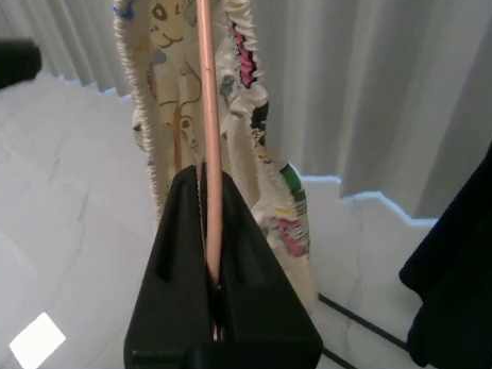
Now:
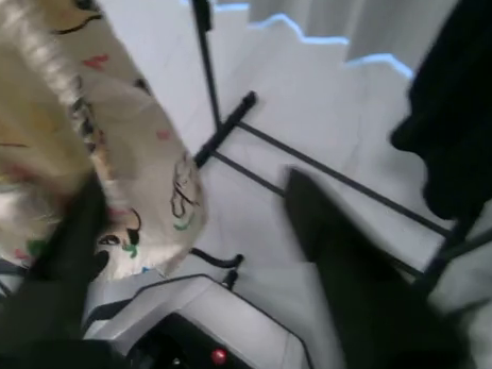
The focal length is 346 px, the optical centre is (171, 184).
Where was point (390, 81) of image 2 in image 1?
[383, 216]
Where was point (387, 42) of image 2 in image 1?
[375, 182]
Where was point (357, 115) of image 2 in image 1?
[356, 248]
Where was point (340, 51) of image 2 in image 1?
[335, 188]
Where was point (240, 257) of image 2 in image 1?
out of view
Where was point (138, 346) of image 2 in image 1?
out of view
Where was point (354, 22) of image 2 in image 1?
[344, 166]
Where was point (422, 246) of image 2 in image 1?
out of view
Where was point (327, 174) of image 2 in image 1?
[332, 306]
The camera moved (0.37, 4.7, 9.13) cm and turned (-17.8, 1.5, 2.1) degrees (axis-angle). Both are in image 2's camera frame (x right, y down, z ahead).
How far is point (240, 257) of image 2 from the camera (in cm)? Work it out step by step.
In image 1: out of view, so can't triangulate
Depth: about 102.0 cm
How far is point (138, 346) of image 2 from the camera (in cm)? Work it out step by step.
In image 1: out of view, so can't triangulate
Depth: about 76.6 cm
